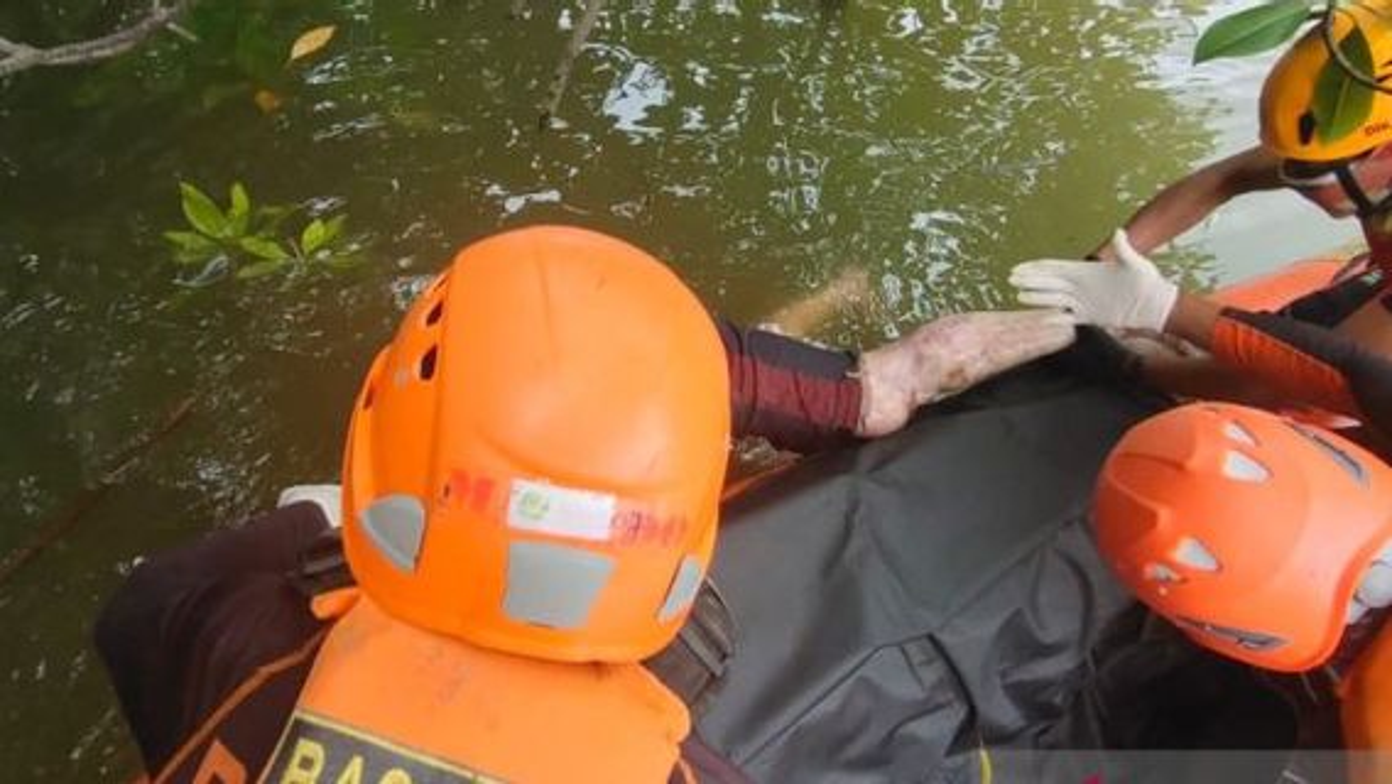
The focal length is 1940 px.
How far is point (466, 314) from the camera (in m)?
1.183
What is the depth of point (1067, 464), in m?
1.536
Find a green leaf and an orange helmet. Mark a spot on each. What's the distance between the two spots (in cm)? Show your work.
Green leaf: pixel (1344, 91), depth ≈ 128.9 cm
Orange helmet: pixel (540, 452), depth ≈ 113.1 cm
Difference across the image ≈ 57.1 cm
Depth difference = 128.9 − 113.1 = 15.8 cm
Straight-line distance = √(difference across the image² + depth difference²) = √(57.1² + 15.8²) = 59.2 cm
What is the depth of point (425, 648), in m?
1.159
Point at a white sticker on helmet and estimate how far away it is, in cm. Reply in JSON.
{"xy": [559, 510], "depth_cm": 113.5}
